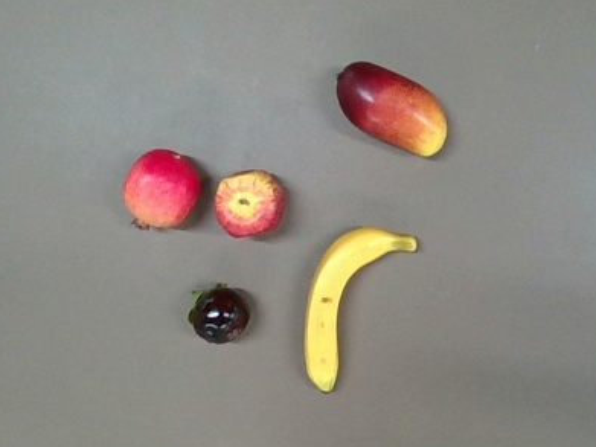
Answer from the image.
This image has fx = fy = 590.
### quick one: does the curved yellow banana @ (362,244) move right or left to get to the apple @ (250,199)?
[A] right
[B] left
B

### In the photo, does the mango-like fruit @ (384,106) lie right or left of the apple @ (250,199)?
[A] left
[B] right
B

### Quick check: is the mango-like fruit @ (384,106) less than 1 in wide?
[A] Yes
[B] No
B

### Does the apple @ (250,199) have a width larger than 1 in?
[A] Yes
[B] No
A

### What vertical direction in the picture is the mango-like fruit @ (384,106) from the curved yellow banana @ (362,244), up or down?
[A] up
[B] down
A

